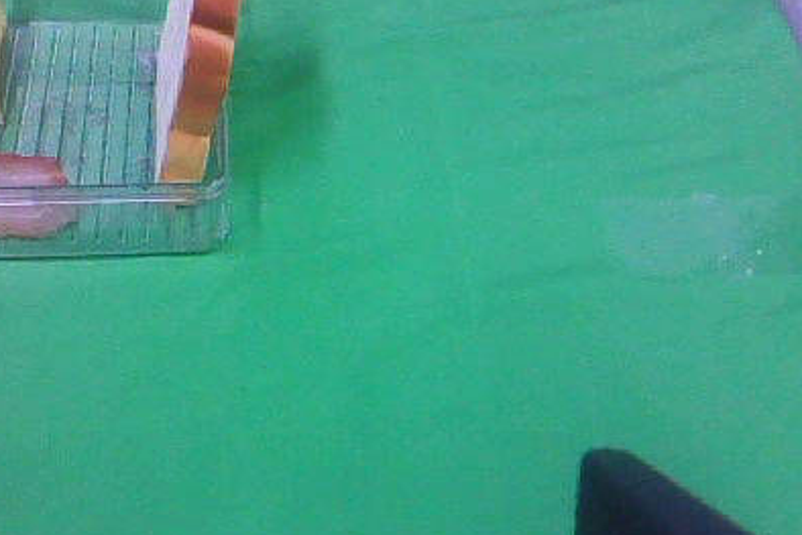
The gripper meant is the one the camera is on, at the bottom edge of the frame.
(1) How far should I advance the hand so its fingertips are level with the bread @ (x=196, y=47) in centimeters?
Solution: 31.8
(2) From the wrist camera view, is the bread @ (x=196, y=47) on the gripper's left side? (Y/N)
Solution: Y
